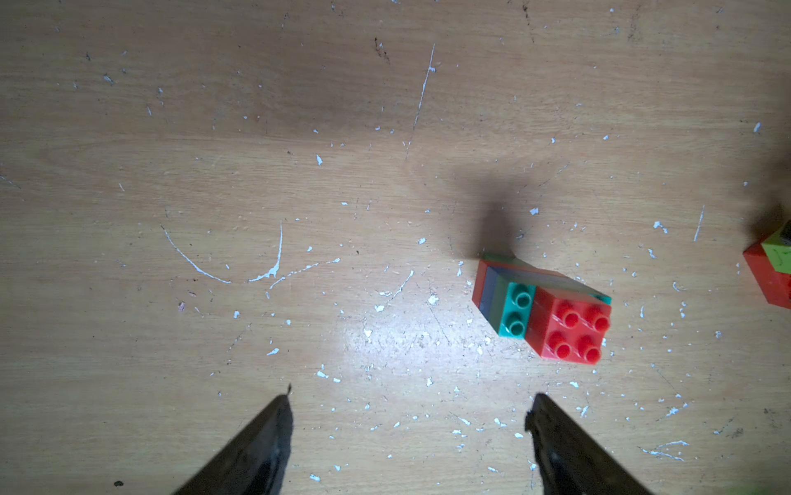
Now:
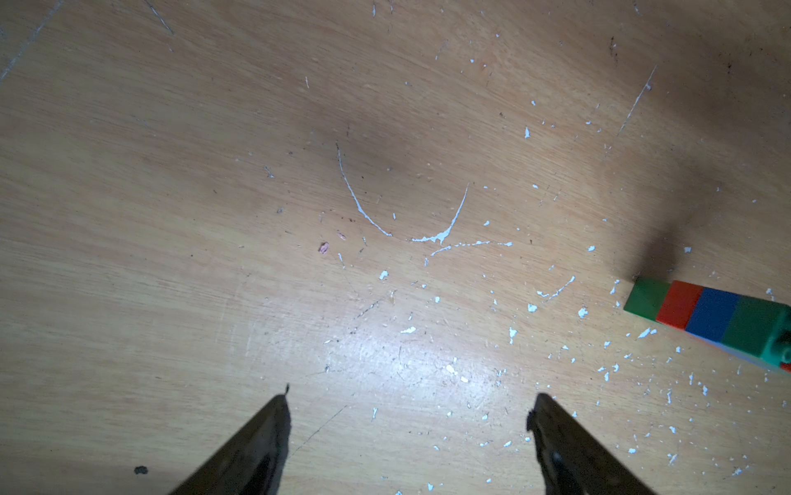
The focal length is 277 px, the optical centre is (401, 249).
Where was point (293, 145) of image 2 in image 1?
[131, 237]
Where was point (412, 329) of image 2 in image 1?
[276, 350]
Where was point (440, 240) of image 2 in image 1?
[273, 274]
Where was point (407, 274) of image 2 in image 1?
[255, 308]
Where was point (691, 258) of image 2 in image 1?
[542, 218]
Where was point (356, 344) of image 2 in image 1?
[235, 371]
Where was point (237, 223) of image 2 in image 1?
[114, 305]
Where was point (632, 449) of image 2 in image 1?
hidden
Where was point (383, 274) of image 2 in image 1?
[236, 313]
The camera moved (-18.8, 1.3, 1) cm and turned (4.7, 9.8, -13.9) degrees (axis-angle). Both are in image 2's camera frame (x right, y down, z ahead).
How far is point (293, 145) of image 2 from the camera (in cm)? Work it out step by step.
Same point in image 1: (131, 237)
Lens distortion: small
Corrected for the turn = (131, 237) rotated by (-4.7, -9.8, 13.9) degrees = (35, 175)
Shift in x = 35 - 293 = -258 px
Pixels from centre = 35 - 401 = -366 px
Depth = (focal length · move right - pixels from centre · move ahead) / shift = (277 · (-18.8) - (-366) · 1) / (-258) = (-5207.6 - (-366)) / (-258) = -4841.6 / (-258) = 18.8 cm
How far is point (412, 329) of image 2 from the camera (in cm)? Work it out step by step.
Same point in image 1: (276, 350)
Lens distortion: small
Corrected for the turn = (276, 350) rotated by (-4.7, -9.8, 13.9) degrees = (181, 345)
Shift in x = 181 - 412 = -231 px
Pixels from centre = 181 - 401 = -220 px
Depth = (focal length · move right - pixels from centre · move ahead) / shift = (277 · (-18.8) - (-220) · 1) / (-231) = (-5207.6 - (-220)) / (-231) = -4987.6 / (-231) = 21.6 cm
